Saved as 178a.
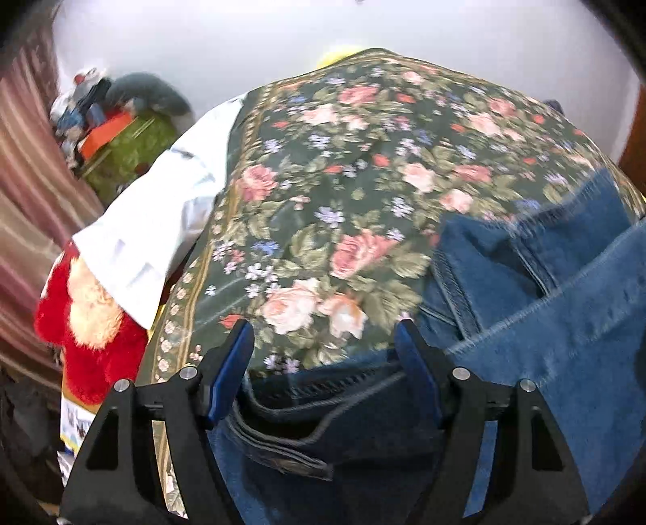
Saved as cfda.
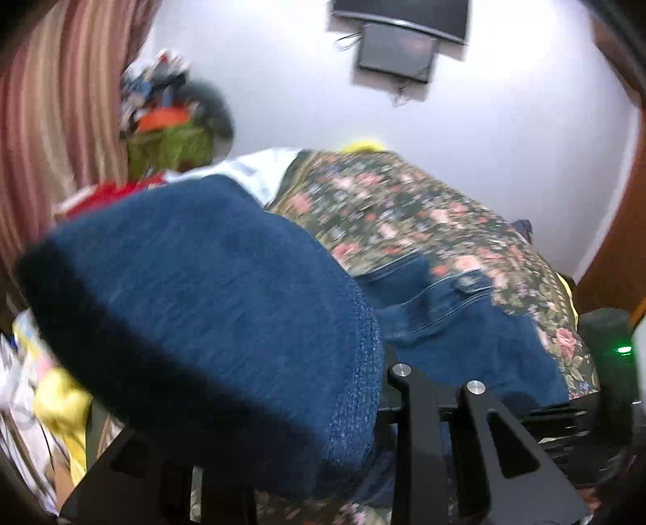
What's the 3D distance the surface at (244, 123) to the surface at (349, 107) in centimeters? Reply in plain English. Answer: Roughly 65.7 cm.
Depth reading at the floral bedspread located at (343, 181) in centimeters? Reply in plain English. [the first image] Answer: 26.6 cm.
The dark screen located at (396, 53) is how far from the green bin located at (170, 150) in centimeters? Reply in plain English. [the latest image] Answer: Roughly 129.4 cm in a straight line.
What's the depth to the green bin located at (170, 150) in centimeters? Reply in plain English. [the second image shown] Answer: Close to 105.2 cm.
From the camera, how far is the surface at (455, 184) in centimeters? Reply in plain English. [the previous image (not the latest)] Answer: Somewhere near 24.1 cm.
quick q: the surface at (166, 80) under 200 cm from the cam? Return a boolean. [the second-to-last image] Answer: True
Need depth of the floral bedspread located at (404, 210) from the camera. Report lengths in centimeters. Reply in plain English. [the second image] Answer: That's 56.5 cm.
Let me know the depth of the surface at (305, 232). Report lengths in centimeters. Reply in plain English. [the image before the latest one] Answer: Depth: 24.1 cm.
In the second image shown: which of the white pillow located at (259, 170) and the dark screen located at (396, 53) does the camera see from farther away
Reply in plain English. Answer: The dark screen.
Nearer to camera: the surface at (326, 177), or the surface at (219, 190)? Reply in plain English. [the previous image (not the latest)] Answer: The surface at (326, 177), by the look of it.
